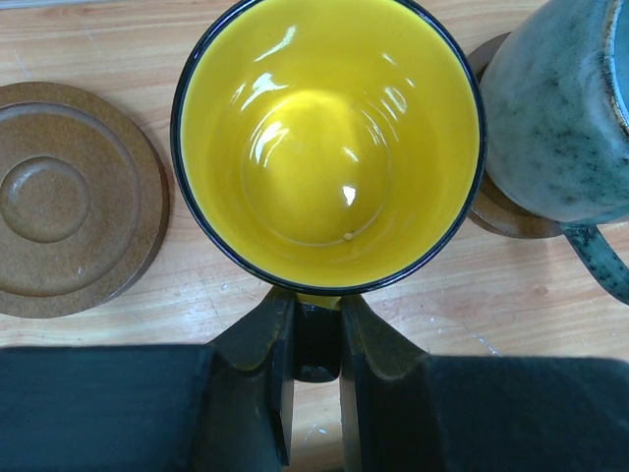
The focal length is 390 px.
Operator: Suppose a gust pushed the yellow cup at pixel [328, 122] leftward in the camera's view. Would that bring it nearer to the grey cup at pixel [555, 83] side to side?
[A] yes [B] no
Robot: B
Operator: After turning the image a quarter turn counterclockwise, would the yellow cup at pixel [328, 122] sit above or below the grey cup at pixel [555, 83]?
[A] below [B] above
Robot: A
